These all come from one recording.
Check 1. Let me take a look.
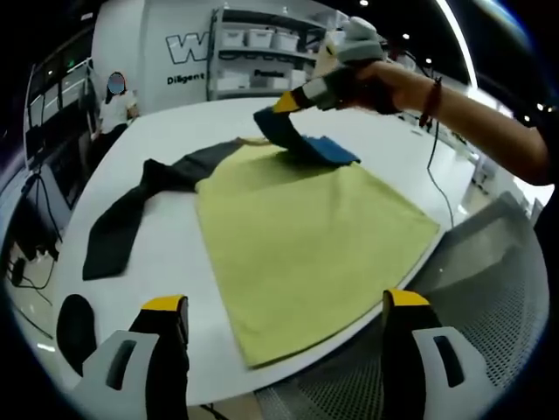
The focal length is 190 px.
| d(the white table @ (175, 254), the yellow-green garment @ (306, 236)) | 160 mm |
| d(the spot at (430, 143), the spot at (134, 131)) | 1668 mm |
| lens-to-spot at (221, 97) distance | 2085 mm |
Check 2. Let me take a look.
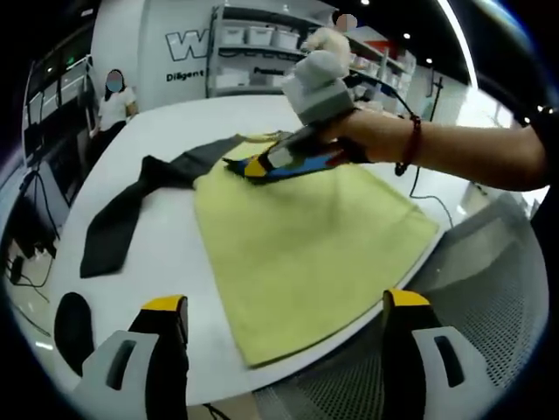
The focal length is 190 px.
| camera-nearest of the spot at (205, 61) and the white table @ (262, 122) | The white table @ (262, 122) |
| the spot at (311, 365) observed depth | 116 mm |
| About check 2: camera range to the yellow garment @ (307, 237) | 222 mm |
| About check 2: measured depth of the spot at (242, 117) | 576 mm |
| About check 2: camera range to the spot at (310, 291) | 171 mm |
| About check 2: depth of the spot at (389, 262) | 203 mm |
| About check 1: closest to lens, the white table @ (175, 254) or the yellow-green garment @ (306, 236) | The white table |
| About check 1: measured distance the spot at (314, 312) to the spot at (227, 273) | 96 mm |
